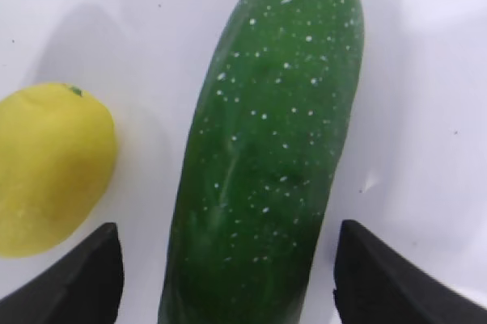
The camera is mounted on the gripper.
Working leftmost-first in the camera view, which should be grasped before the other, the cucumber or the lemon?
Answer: The lemon.
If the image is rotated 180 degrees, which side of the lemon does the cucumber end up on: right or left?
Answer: Left.
